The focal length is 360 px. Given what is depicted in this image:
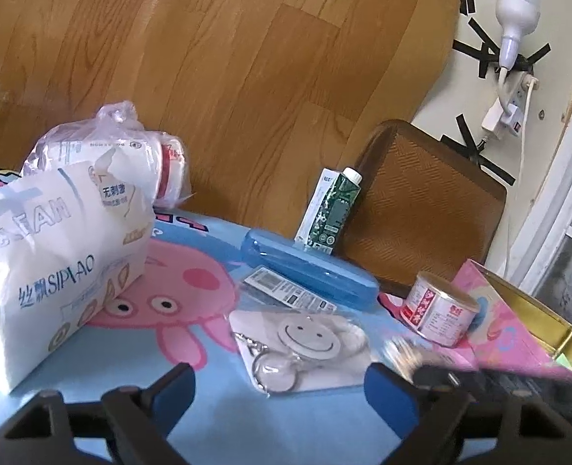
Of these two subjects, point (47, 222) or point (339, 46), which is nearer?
point (47, 222)

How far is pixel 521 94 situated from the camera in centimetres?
55.2

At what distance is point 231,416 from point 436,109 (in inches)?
23.36

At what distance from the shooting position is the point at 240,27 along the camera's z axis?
44.9 cm

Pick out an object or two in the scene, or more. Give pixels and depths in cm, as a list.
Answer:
- green carton (330, 208): 51.1 cm
- large white tissue pack (23, 272): 11.6 cm
- white can (442, 311): 36.7 cm
- brown cushion (423, 203): 60.4 cm
- smiley keychain packet (301, 345): 22.8 cm
- blue case (310, 272): 35.6 cm

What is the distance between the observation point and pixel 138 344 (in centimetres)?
19.2

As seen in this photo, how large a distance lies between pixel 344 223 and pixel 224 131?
8.54 inches

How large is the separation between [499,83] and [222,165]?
1.554 ft

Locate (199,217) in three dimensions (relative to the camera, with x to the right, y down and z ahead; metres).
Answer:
(-0.109, -0.020, 0.453)

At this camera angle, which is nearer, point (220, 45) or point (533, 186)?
point (220, 45)

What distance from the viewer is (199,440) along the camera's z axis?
146 mm

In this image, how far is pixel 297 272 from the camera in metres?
0.357

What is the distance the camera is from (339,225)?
522 millimetres

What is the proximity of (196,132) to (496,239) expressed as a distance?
0.658 meters

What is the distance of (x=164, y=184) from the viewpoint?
391mm

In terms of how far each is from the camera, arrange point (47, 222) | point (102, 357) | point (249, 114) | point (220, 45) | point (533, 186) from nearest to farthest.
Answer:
1. point (47, 222)
2. point (102, 357)
3. point (220, 45)
4. point (249, 114)
5. point (533, 186)

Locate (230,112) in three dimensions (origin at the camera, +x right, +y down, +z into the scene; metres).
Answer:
(-0.077, -0.173, 0.497)

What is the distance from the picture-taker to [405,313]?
1.319 feet
